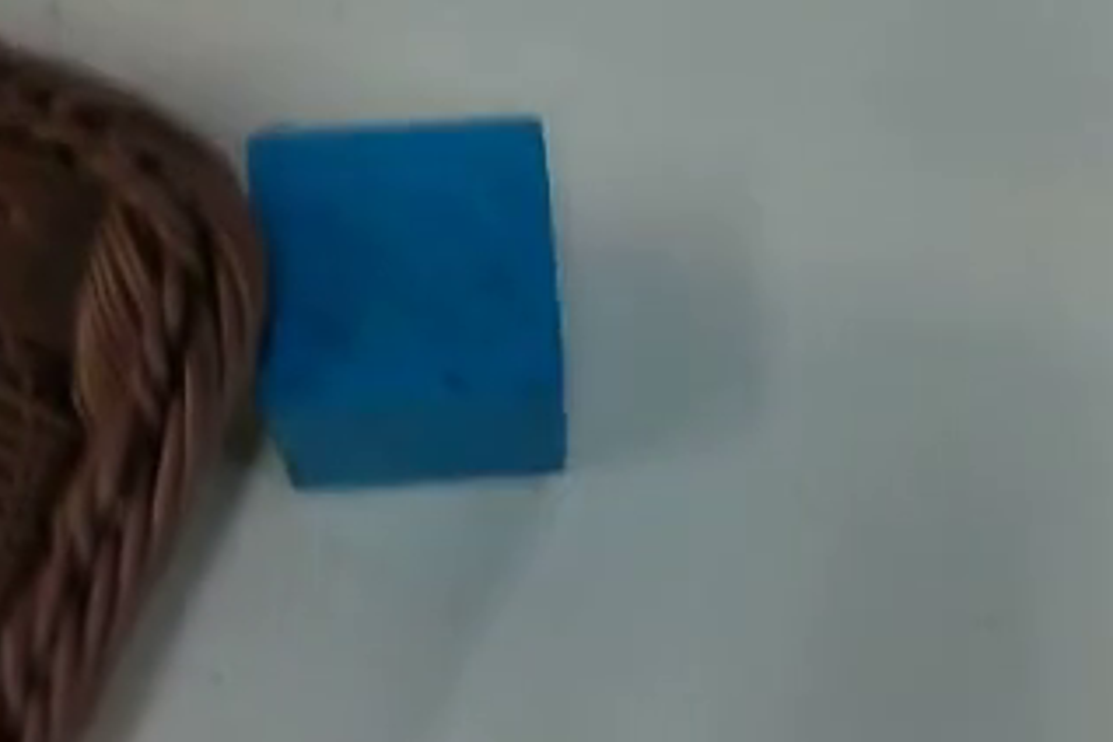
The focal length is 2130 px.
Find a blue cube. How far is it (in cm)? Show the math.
Position in the image: (414, 306)
Edges: (396, 123), (418, 479)
Apparent span = √((418 - 396)² + (479 - 123)²) = 357 px
Actual span ≈ 6.3 cm
Distance from the camera = focal length × actual span / apparent span = 2130 × 6.3 / 357 = 37.6 cm
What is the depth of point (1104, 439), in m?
0.401
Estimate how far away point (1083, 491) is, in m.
0.397
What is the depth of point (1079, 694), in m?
0.385
